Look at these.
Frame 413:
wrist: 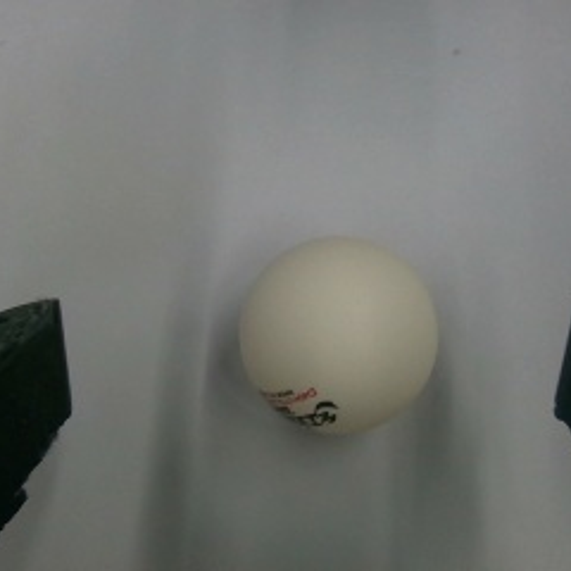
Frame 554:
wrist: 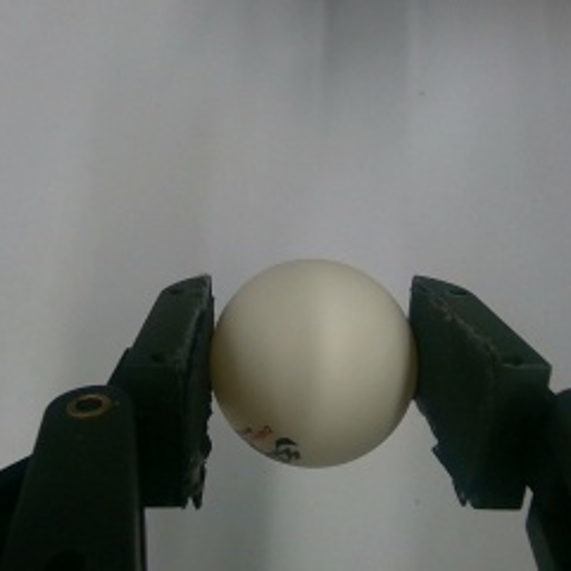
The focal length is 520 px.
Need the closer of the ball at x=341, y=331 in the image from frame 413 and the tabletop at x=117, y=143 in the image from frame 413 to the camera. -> ball
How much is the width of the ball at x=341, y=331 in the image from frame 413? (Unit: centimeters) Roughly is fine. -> 4
